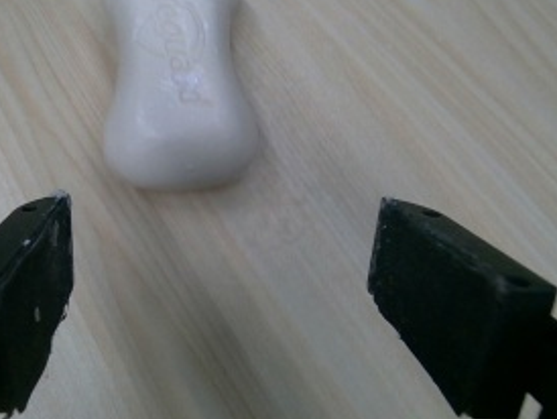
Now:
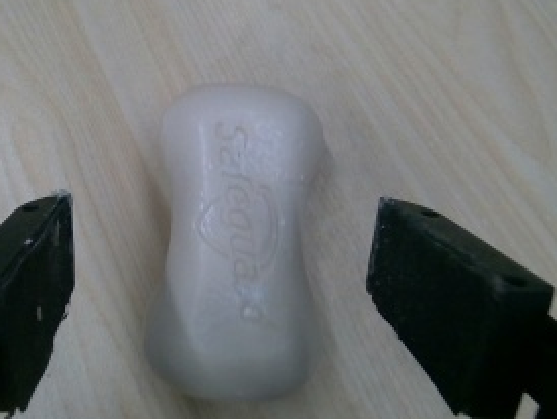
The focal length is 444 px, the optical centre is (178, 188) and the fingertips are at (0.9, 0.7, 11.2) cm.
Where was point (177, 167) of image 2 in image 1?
[116, 5]
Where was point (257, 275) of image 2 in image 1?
[190, 67]
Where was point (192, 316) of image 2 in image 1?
[138, 104]
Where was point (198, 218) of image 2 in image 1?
[136, 33]
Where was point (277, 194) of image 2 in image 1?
[199, 6]
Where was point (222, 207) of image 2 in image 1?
[155, 22]
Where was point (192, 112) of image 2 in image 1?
out of view
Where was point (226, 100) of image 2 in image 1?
out of view
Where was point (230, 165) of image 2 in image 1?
out of view
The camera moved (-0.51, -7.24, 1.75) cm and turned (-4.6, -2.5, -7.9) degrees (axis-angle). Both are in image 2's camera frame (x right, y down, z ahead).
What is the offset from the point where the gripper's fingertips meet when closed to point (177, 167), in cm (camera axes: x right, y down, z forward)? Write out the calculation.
In image 1: (116, 5)
Lens distortion: small
With the camera's turn undone = (116, 5) rotated by (4.6, 2.5, 7.9) degrees = (163, -43)
Shift in y = -43 - 167 = -210 px
Pixels from centre = -43 - 188 = -231 px
Depth = (focal length · move down - pixels from centre · move ahead) / shift = (444 · (-7.24) - (-231) · 1.75) / (-210) = (-3214.56 - (-404.25)) / (-210) = -2810.31 / (-210) = 13.4 cm
Right of the camera = (x - centre x) · depth / focal length = (177 - 178) · 13.4 / 444 = 0.0 cm
Down from the camera = (y - centre y) · depth / focal length = (167 - 188) · 13.4 / 444 = -0.6 cm
Offset = (right, down, depth) - fingertips = (0.0, -0.6, 13.4) - (0.9, 0.7, 11.2) = (-0.9, -1.3, 2.2) cm
Between the fingers? no
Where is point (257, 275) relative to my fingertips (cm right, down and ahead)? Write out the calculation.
In image 1: (190, 67)
Lens distortion: small
With the camera's turn undone = (190, 67) rotated by (4.6, 2.5, 7.9) degrees = (229, 32)
Shift in y = 32 - 275 = -243 px
Pixels from centre = 32 - 188 = -156 px
Depth = (focal length · move down - pixels from centre · move ahead) / shift = (444 · (-7.24) - (-156) · 1.75) / (-243) = (-3214.56 - (-273)) / (-243) = -2941.56 / (-243) = 12.1 cm
Right of the camera = (x - centre x) · depth / focal length = (257 - 178) · 12.1 / 444 = 2.2 cm
Down from the camera = (y - centre y) · depth / focal length = (275 - 188) · 12.1 / 444 = 2.4 cm
Offset = (right, down, depth) - fingertips = (2.2, 2.4, 12.1) - (0.9, 0.7, 11.2) = (1.3, 1.7, 0.9) cm
Between the fingers? no
